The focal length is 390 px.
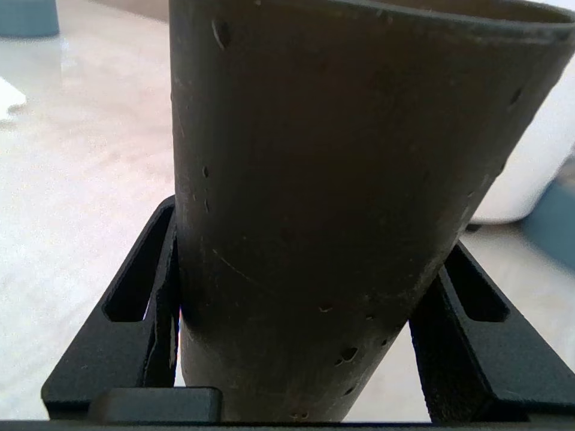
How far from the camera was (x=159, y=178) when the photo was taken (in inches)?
11.36

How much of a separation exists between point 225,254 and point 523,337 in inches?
2.22

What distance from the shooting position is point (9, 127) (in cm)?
31.1

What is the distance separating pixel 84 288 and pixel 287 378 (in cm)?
14.5

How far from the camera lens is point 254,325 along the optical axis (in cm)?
7.5

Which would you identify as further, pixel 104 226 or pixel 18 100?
pixel 18 100

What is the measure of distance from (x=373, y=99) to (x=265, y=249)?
1.12 inches

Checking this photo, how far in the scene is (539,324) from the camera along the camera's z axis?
0.239 meters

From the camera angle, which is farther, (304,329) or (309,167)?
(304,329)

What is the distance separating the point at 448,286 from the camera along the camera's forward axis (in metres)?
0.084

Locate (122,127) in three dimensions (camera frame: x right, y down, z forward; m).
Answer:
(-0.155, -0.083, 0.353)

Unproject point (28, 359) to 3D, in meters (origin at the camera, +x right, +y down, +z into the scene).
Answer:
(-0.107, 0.060, 0.150)

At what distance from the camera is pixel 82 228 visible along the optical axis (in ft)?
0.736

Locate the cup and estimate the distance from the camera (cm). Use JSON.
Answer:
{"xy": [347, 167], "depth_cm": 5.2}

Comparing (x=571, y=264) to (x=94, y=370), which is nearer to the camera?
(x=94, y=370)

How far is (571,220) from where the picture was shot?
29.0 cm

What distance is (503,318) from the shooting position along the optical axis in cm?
8.0

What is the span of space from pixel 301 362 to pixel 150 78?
0.483 m
